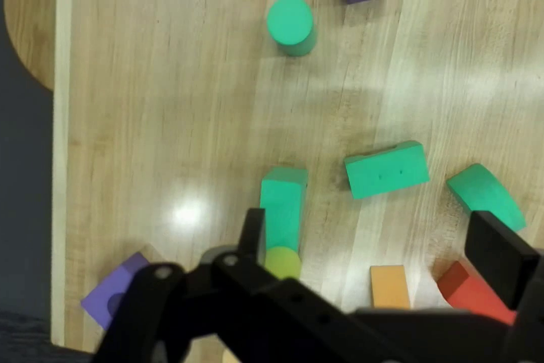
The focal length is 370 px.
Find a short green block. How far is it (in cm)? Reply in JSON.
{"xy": [389, 170], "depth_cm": 35.8}
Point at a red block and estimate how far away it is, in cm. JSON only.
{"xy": [467, 293], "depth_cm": 37.1}
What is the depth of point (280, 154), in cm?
40.5
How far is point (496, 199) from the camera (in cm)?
34.9
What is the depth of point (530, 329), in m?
0.079
